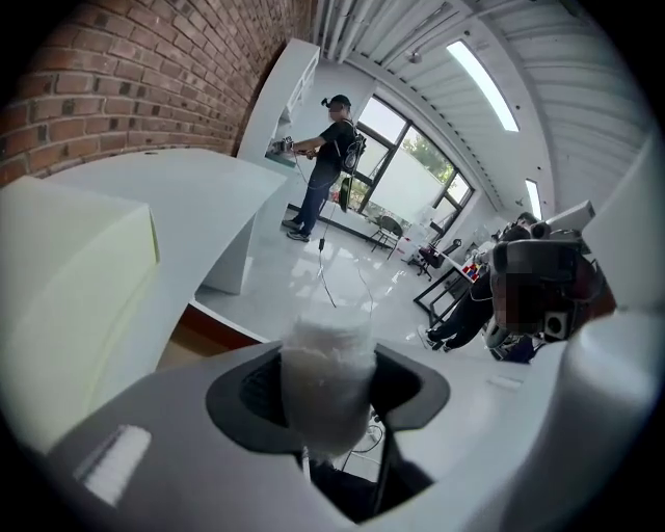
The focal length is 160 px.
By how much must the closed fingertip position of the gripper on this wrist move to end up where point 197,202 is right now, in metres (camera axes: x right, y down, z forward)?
(-0.241, -0.164, 0.113)

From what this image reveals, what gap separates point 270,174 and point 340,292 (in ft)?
3.737

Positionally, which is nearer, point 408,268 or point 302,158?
point 302,158

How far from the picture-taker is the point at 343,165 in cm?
148.5

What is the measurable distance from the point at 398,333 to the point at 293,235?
1593 millimetres

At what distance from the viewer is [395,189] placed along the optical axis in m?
3.167

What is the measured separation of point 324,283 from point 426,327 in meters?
1.373

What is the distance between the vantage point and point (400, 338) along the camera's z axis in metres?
1.327

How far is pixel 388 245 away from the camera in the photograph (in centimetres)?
346.8

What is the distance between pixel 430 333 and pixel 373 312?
766 mm

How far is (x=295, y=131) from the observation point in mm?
2077

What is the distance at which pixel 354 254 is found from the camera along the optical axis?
2.417m

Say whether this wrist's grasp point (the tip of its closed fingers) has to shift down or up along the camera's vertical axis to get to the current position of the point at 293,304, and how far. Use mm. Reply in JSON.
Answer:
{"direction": "down", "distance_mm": 244}

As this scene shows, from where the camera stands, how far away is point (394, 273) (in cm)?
254.8

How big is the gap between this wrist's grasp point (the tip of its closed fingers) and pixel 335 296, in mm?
1317

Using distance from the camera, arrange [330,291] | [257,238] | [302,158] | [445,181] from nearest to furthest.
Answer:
[257,238], [330,291], [302,158], [445,181]

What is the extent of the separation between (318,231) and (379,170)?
187.9 centimetres

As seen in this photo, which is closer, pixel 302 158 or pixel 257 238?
pixel 257 238

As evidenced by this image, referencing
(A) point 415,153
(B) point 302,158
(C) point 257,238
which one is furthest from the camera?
(A) point 415,153

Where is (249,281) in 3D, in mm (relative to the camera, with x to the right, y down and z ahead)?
(-571, 126, 1078)

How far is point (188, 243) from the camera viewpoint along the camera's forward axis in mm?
145

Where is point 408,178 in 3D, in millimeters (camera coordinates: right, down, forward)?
(1812, -1924, 3034)

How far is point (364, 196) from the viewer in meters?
3.159

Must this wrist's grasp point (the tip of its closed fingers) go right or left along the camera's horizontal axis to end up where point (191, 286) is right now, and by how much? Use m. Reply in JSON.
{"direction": "left", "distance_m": 0.128}

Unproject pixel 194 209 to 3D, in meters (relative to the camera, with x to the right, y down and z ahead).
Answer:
(-0.217, -0.089, 0.204)

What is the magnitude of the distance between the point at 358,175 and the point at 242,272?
2970mm

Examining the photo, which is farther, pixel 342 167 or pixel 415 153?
pixel 415 153
